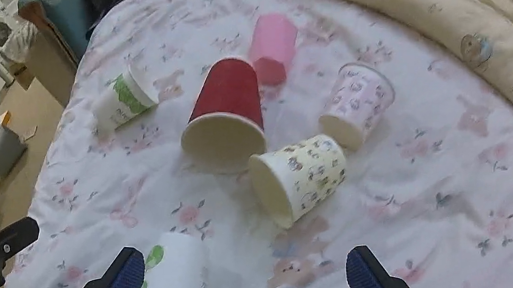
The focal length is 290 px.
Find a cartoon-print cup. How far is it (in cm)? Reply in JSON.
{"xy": [291, 179], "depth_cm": 22.4}
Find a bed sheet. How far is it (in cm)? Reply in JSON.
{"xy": [468, 206], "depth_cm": 22.0}
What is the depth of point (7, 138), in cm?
118.7
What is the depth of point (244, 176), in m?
0.314
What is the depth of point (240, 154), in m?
0.295
